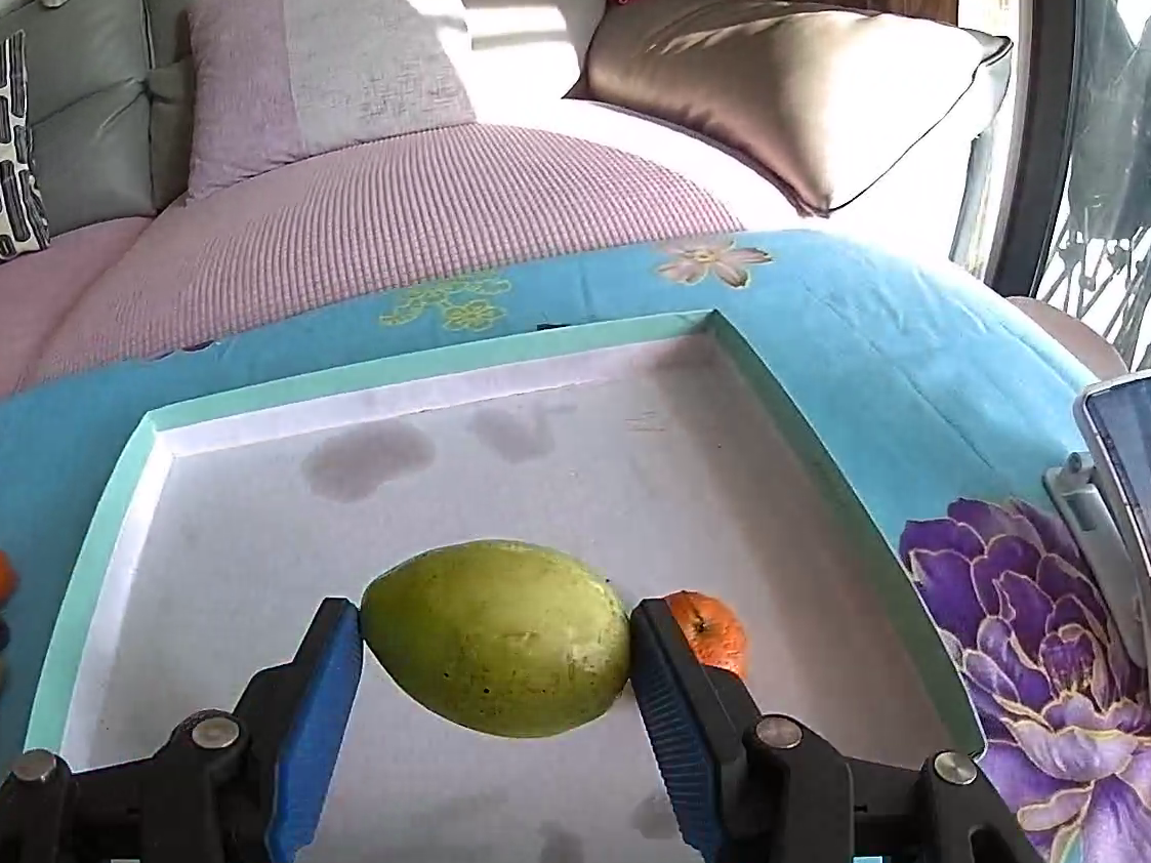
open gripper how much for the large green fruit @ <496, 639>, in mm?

49 millimetres.

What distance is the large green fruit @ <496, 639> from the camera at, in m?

0.104 metres.

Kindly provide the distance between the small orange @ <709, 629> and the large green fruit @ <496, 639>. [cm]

9.0 centimetres.

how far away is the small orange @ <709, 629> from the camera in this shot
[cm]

16.6 centimetres.

